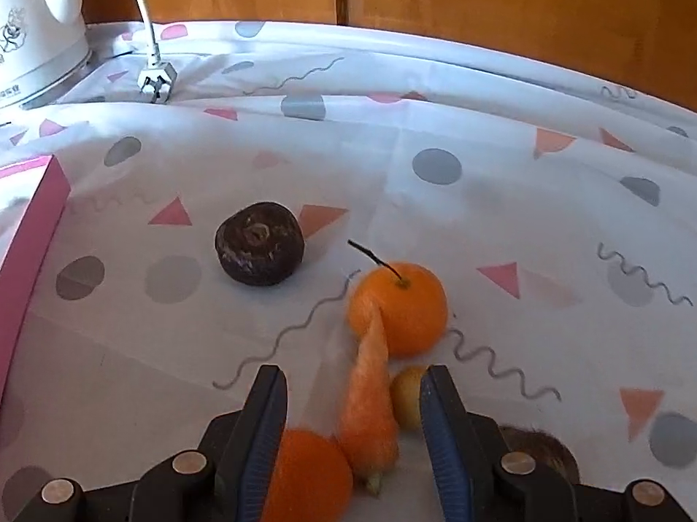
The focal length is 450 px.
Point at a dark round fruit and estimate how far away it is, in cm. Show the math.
Location: (260, 243)
Edges: (219, 262), (301, 230)
Span in pixels = sqrt((301 - 219)^2 + (262 - 230)^2) = 88 px
True span: about 4.1 cm
Distance from the camera = focal length * true span / span in pixels = 450 * 4.1 / 88 = 21.0 cm
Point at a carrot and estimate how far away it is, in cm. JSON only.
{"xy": [371, 406], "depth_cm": 14.7}
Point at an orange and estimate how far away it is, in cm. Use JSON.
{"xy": [308, 482], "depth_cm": 12.3}
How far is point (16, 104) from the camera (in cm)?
34.8
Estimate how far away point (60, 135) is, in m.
0.29
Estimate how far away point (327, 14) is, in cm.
37.1
